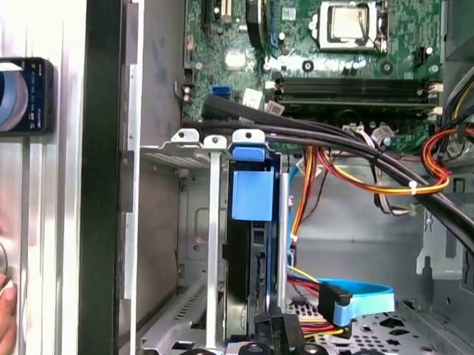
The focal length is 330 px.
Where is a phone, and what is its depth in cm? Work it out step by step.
Position in the image: (23, 79)
Endpoints: (24, 57), (24, 134)
Apparent size = 134 − 57 = 77 px
Actual size ≈ 7.8 cm
Distance = focal length × actual size ÷ apparent size = 330 × 7.8 ÷ 77 = 33.4 cm
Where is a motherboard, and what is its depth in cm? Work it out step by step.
Position in the image: (340, 62)
Endpoints: (184, 74), (441, 74)
Apparent size = 441 − 184 = 257 px
Actual size ≈ 24.2 cm
Distance = focal length × actual size ÷ apparent size = 330 × 24.2 ÷ 257 = 31.1 cm
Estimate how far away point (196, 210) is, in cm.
32.9
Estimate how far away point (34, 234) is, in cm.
34.2
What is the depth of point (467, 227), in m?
0.21
